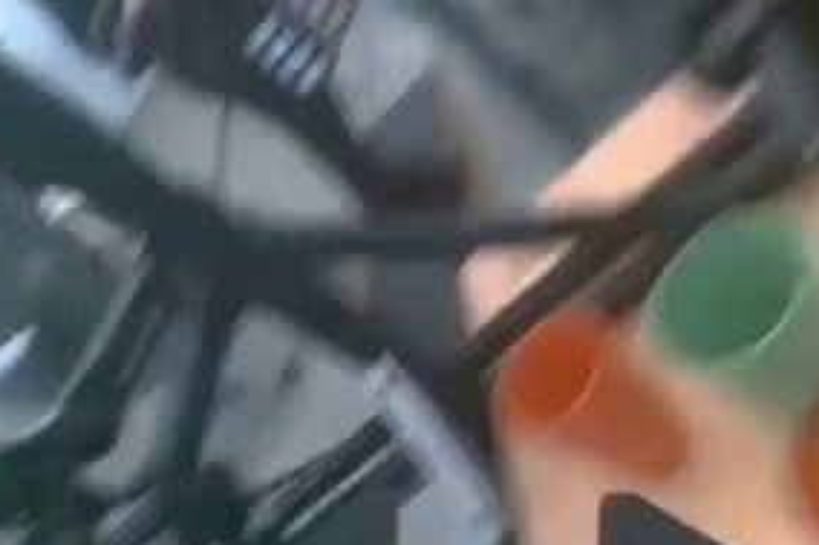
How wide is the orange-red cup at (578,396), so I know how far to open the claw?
6.3 centimetres
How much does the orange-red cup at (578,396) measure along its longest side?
10.2 centimetres
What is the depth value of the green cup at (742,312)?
48.0 centimetres
